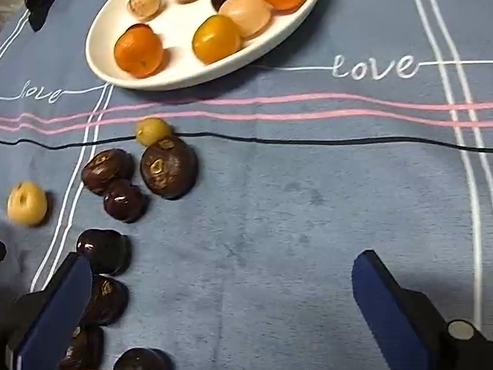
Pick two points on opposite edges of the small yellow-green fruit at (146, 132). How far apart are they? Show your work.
Physical size ~ 2.8 cm
Opposite edges: (135, 137), (168, 124)
Apparent size = sqrt((168 - 135)**2 + (137 - 124)**2) = 35 px
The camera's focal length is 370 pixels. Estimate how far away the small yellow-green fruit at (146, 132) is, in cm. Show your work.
Distance from the camera = focal length * physical size / apparent size = 370 * 2.8 / 35 = 29.6 cm
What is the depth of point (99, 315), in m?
0.212
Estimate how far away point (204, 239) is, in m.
0.233
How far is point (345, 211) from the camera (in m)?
0.205
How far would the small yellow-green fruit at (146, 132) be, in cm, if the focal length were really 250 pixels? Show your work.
Distance from the camera = focal length * physical size / apparent size = 250 * 2.8 / 35 = 20.0 cm
